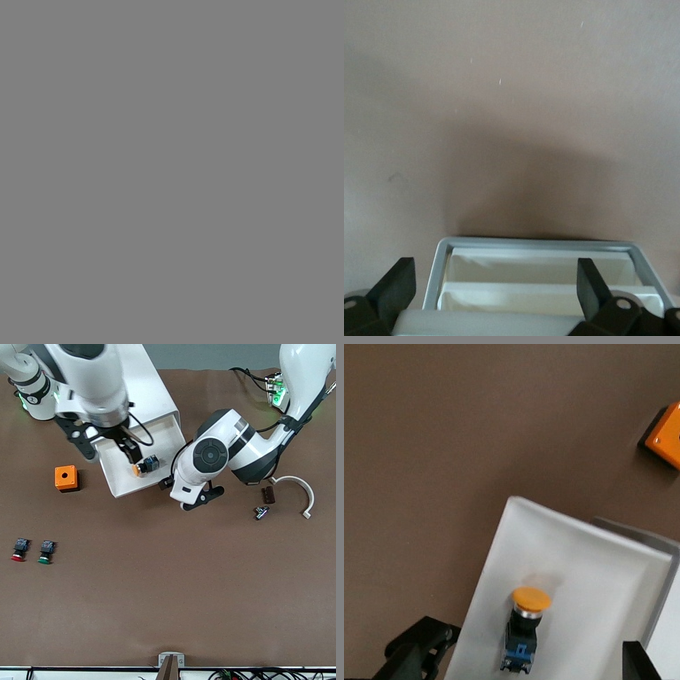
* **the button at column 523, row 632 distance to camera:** 356 millimetres
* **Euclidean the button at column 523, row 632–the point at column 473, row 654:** 62 millimetres
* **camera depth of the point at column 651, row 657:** 320 millimetres
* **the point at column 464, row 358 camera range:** 527 millimetres
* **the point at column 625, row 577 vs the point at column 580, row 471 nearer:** the point at column 625, row 577
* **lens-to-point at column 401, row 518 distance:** 562 millimetres
